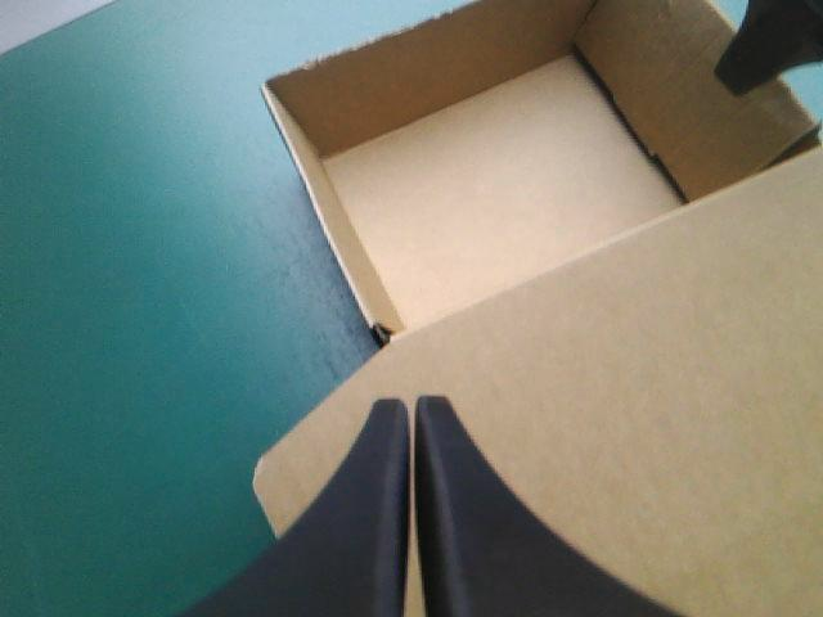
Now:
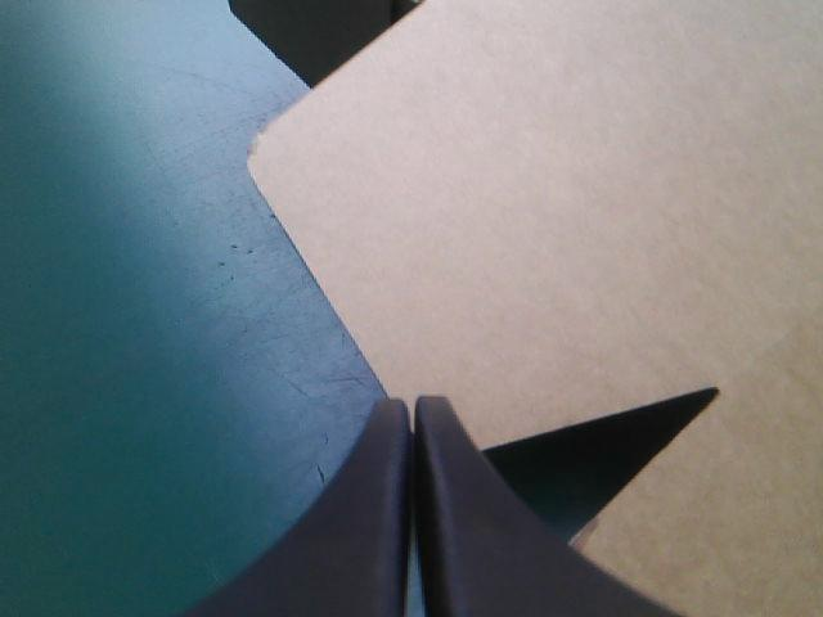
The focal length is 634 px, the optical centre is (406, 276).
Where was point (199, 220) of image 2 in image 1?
[242, 399]
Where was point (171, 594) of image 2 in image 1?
out of view
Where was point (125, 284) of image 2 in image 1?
[188, 472]
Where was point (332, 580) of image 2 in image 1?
on the gripper
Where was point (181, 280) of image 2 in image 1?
[235, 469]
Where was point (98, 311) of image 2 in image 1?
[170, 501]
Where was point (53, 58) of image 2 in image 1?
[71, 177]
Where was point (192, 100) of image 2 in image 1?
[216, 244]
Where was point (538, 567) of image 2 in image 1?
on the gripper
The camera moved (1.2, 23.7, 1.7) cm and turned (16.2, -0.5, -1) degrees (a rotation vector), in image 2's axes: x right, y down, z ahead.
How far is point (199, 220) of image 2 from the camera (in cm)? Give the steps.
Same point in image 1: (242, 399)
Lens distortion: small
Corrected for the turn = (242, 399) rotated by (-16.2, 0.5, 1) degrees = (227, 598)
Parallax in y = 598 - 220 = 378 px
Pixels from centre = 598 - 276 = 322 px
Depth = (focal length * move down - pixels from centre * move ahead) / parallax = (634 * 23.7 - 322 * 1.7) / 378 = (15025.8 - 547.4) / 378 = 14478.4 / 378 = 38.3 cm
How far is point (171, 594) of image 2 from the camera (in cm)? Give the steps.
Same point in image 1: out of view, so can't triangulate
Depth by eye ≈ 25.3 cm
